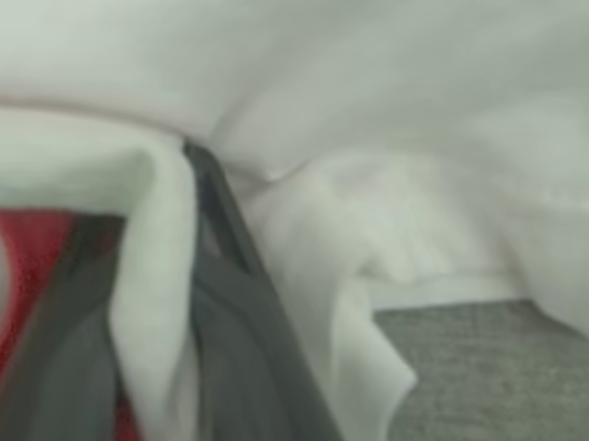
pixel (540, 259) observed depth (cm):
10.6
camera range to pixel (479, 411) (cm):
11.0
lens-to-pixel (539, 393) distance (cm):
11.1
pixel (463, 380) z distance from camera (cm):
11.0
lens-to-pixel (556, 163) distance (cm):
10.1
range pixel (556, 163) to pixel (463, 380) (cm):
3.3
